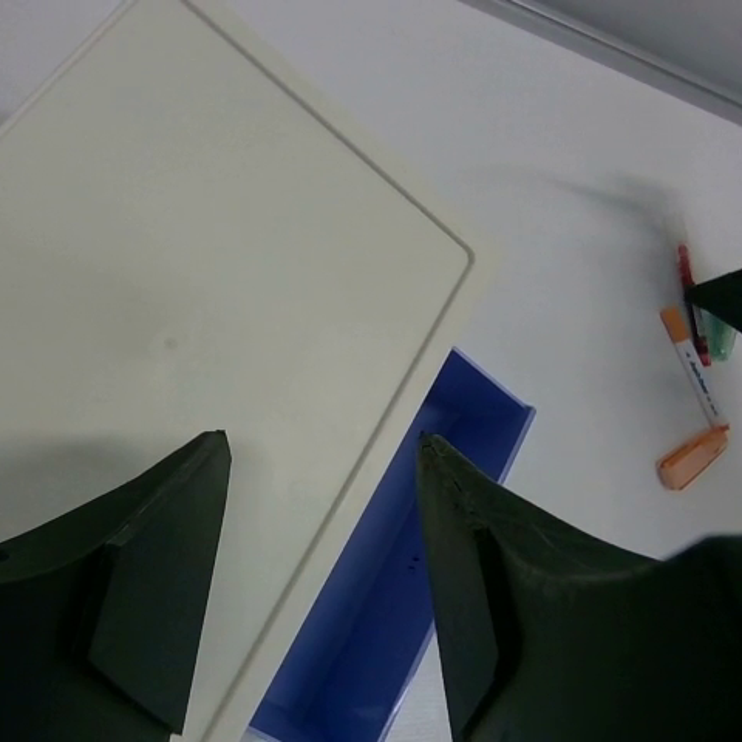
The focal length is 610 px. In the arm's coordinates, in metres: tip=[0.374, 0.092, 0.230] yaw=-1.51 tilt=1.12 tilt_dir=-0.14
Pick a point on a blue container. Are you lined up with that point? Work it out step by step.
Blue container: pixel (347, 671)
Spot straight below the gripper: (253, 461)
Error right in the picture ≈ 0.096 m
Error up in the picture ≈ -0.111 m
Picture right, in the arm's axes = (cos(yaw), sin(yaw)) = (cos(-1.51), sin(-1.51)) = (0.061, -0.998)
Picture up, in the arm's axes = (-sin(yaw), cos(yaw)) = (0.998, 0.061)
Move = error right * picture right + error up * picture up = 0.096 * (0.061, -0.998) + (-0.111) * (0.998, 0.061) = (-0.105, -0.103) m
Goal = tip + move = (0.374, 0.092) + (-0.105, -0.103) = (0.269, -0.011) m
Length of the move = sqrt((-0.105)^2 + (-0.103)^2) = 0.147 m
Lined up (within 0.02 m)? 0.147 >= 0.02, so no
